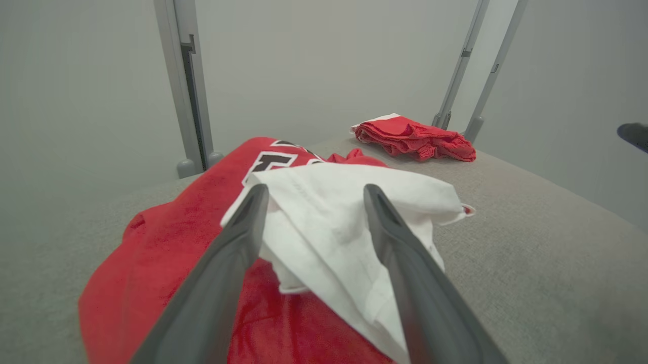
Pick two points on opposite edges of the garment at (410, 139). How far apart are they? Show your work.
Physical size ~ 20.2 cm
Opposite edges: (360, 124), (474, 159)
Apparent size = sqrt((474 - 360)**2 + (159 - 124)**2) = 119 px
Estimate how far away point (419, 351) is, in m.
0.056
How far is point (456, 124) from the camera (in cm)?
116.8
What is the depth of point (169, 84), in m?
0.478
